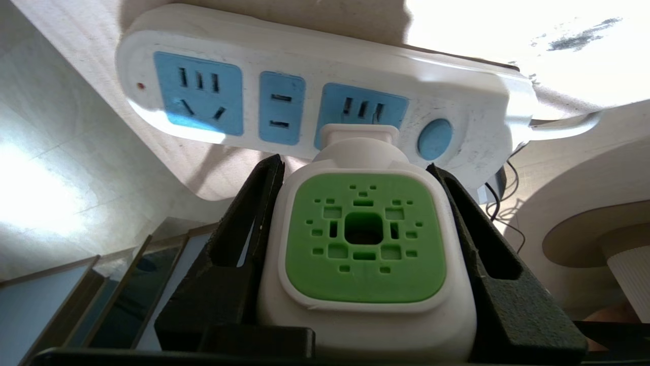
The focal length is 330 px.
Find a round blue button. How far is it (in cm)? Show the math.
Position in the image: (435, 139)
Endpoints: (421, 156), (448, 121)
Apparent size = sqrt((448 - 421)^2 + (156 - 121)^2) = 44 px
Physical size ≈ 2.0 cm
Distance = focal length * physical size / apparent size = 330 * 2.0 / 44 = 15.0 cm
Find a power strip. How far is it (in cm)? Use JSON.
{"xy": [314, 46], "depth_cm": 13.7}
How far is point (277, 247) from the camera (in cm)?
8.1
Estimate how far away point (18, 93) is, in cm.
113.6
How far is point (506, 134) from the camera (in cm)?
15.0
